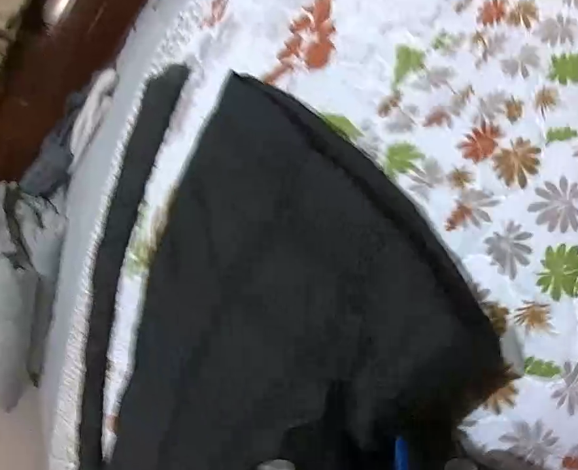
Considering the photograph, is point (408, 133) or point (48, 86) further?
point (48, 86)

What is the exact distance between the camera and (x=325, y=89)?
19.1cm

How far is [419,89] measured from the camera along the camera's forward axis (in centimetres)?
14.0

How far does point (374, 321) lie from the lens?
0.119 m

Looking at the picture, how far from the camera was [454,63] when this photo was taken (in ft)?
0.423

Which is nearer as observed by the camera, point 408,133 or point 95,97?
point 408,133

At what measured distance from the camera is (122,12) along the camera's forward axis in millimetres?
1488

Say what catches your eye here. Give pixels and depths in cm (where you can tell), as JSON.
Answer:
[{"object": "separate dark strip", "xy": [133, 211]}, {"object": "pants", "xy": [289, 263], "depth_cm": 16.6}, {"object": "pillow", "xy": [5, 289]}]

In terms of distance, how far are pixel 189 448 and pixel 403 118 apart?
0.679 ft

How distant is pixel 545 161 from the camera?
0.092 meters

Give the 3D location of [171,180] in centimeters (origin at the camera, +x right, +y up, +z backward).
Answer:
(-10.0, 4.8, -32.9)

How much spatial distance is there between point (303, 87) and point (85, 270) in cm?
73.7

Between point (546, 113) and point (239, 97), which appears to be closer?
point (546, 113)

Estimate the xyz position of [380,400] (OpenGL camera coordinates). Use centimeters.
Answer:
(2.5, -4.8, -10.7)

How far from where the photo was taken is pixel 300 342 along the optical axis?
0.488ft

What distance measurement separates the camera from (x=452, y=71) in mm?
129

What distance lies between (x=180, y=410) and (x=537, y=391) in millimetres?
203

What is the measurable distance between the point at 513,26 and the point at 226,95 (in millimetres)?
205
